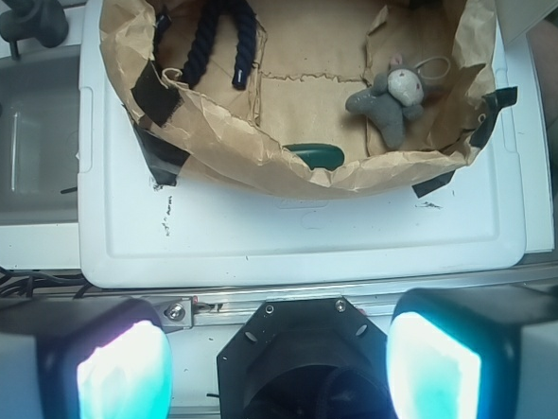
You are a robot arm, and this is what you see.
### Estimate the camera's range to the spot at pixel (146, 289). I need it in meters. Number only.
0.274

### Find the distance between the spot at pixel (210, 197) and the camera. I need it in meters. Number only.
0.277

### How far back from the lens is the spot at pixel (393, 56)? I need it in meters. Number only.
0.277

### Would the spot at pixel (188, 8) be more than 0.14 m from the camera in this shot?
yes

